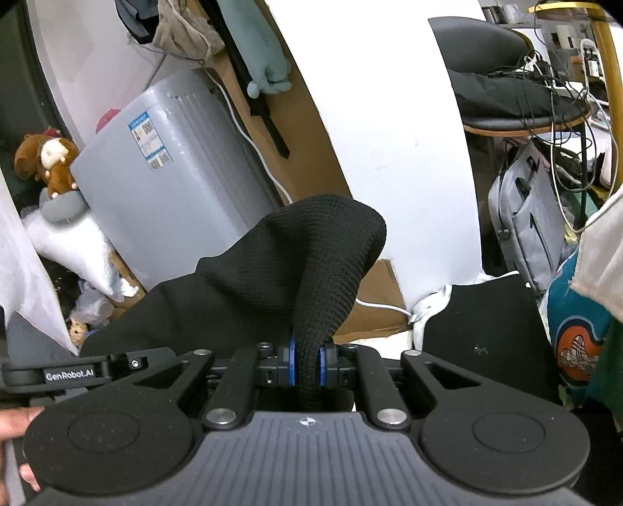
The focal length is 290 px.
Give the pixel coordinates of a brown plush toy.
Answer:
(51, 160)

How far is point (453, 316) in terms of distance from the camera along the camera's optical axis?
53.1 cm

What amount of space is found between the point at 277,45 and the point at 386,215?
1.535 ft

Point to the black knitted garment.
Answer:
(280,273)

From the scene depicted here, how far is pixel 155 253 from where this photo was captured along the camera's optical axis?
78.2 cm

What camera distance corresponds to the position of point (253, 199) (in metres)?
0.83

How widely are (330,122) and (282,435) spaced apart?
1.550 feet

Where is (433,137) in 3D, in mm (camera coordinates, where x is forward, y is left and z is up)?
(429, -210, 216)

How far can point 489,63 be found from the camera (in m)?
0.56

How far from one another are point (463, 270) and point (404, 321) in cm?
19.0

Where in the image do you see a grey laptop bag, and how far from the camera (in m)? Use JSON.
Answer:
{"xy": [526, 218], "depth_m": 0.498}

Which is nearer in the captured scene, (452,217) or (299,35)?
(299,35)

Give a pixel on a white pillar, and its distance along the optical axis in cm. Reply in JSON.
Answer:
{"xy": [389, 136], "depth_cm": 44.1}

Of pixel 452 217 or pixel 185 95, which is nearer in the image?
pixel 452 217

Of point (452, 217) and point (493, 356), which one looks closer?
point (493, 356)

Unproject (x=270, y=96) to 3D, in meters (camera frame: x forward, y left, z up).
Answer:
(0.683, 0.105, 0.450)

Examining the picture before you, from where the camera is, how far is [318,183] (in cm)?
83.2

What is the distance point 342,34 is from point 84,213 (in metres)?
0.90

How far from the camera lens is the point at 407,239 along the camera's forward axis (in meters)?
0.55

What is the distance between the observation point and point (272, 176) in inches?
32.33

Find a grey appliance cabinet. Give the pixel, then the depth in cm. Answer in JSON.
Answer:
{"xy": [168, 179], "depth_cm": 62.8}

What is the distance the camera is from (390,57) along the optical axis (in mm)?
356
